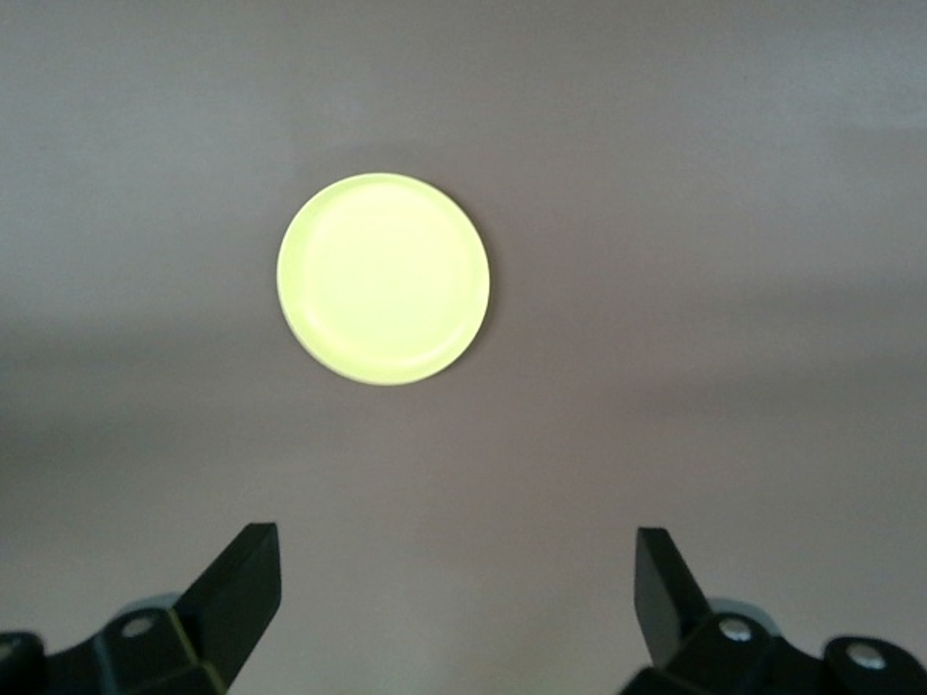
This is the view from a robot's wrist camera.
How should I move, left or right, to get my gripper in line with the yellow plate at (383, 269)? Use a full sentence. From the hand's current position, the yellow plate at (383, 269) is to the left.
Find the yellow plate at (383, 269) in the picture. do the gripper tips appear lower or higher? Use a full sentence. In the picture, the gripper tips appear lower than the yellow plate at (383, 269).
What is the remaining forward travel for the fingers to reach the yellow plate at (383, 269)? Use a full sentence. Along the gripper's pointing direction, the yellow plate at (383, 269) lies ahead of the fingertips by 38.5cm.
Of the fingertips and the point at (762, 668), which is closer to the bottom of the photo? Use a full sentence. The point at (762, 668) is closer to the bottom edge than the fingertips.
